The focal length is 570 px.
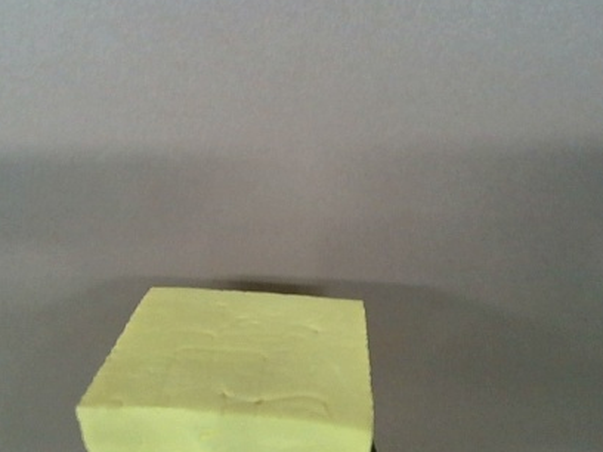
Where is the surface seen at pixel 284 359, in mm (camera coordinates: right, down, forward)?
(-4, 31, 130)

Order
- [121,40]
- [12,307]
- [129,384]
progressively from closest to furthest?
[129,384], [121,40], [12,307]

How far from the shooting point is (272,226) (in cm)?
19.1

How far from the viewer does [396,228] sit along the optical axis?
0.627 feet

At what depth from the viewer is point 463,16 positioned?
0.565 ft

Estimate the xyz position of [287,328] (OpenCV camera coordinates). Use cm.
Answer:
(-0.4, 2.6, 14.3)

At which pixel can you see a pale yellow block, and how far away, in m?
[234,387], 0.119 m

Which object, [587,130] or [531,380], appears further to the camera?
[531,380]

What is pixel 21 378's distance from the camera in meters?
0.210

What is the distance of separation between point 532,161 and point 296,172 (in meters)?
0.075

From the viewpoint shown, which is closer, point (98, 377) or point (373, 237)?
point (98, 377)

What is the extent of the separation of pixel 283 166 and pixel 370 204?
1.22 inches

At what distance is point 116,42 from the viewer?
17.5cm

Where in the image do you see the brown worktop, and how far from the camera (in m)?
[271,62], 0.176 m

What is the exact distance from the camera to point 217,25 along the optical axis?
0.567ft

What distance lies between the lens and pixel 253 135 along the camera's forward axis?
7.18 inches

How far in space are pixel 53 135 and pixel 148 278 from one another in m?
0.057

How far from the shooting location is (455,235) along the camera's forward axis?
19.2 cm

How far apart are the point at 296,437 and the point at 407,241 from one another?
0.095 meters
